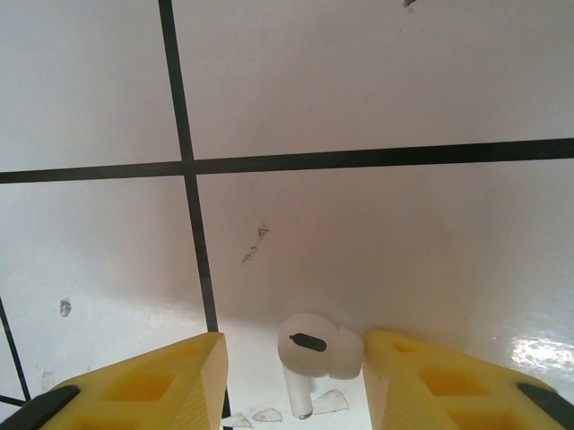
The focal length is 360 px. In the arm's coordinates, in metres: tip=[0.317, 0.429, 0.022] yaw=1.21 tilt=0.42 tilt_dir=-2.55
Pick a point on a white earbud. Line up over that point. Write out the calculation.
White earbud: pixel (316, 349)
Where the gripper would land: (294, 349)
Error right in the picture ≈ 0.007 m
Error up in the picture ≈ 0.004 m
Picture right, in the arm's axes = (cos(yaw), sin(yaw)) = (cos(1.21), sin(1.21)) = (0.353, 0.936)
Picture up, in the arm's axes = (-sin(yaw), cos(yaw)) = (-0.936, 0.353)
Move = error right × picture right + error up × picture up = 0.007 × (0.353, 0.936) + 0.004 × (-0.936, 0.353) = (-0.001, 0.008) m
New position = tip + move = (0.317, 0.429) + (-0.001, 0.008) = (0.316, 0.437) m
Length of the move = √((-0.001)² + 0.008²) = 0.008 m
Lined up before the move (within 0.02 m)? 0.008 < 0.02, so yes
